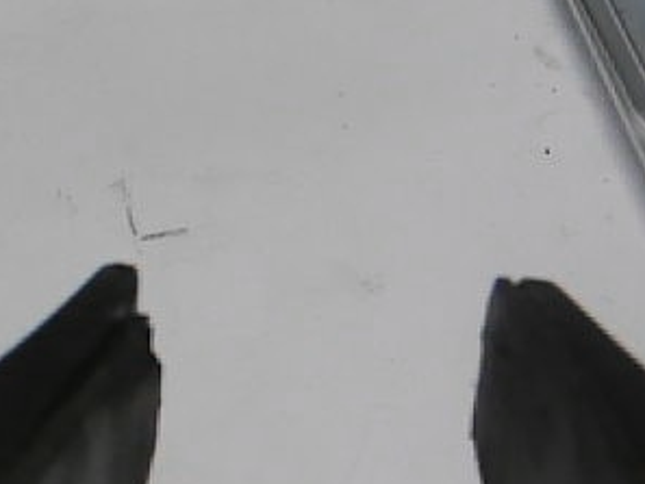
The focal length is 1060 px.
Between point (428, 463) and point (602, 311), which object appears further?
point (602, 311)

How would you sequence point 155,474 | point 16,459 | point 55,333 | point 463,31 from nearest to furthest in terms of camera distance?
point 16,459
point 55,333
point 155,474
point 463,31

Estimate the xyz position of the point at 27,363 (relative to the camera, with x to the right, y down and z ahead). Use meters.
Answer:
(-0.026, 0.011, 0.097)

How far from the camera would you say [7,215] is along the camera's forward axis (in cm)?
39.8

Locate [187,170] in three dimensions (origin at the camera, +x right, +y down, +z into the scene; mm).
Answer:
(-52, -28, 412)

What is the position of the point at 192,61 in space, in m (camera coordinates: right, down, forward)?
(-0.054, -0.075, 0.437)

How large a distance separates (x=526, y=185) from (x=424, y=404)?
3.91 inches

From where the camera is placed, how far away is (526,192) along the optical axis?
0.42 metres

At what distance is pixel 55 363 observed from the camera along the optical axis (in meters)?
0.10

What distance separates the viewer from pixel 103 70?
432 mm

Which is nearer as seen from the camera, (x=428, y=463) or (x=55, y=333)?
(x=55, y=333)

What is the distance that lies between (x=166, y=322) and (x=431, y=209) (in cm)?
10.8

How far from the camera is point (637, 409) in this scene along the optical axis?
9.3 cm

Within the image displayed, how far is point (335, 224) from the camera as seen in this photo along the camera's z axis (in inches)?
15.94

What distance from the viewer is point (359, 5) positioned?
45.8 centimetres

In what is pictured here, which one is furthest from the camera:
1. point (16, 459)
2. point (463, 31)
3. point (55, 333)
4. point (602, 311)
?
point (463, 31)

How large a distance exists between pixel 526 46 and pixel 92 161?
18.9cm

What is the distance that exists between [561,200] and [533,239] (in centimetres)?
2.2

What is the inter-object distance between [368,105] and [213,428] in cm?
14.5

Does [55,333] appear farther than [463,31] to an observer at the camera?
No

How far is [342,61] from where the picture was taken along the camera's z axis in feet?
1.45

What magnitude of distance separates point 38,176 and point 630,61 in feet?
0.76

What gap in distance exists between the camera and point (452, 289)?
395mm
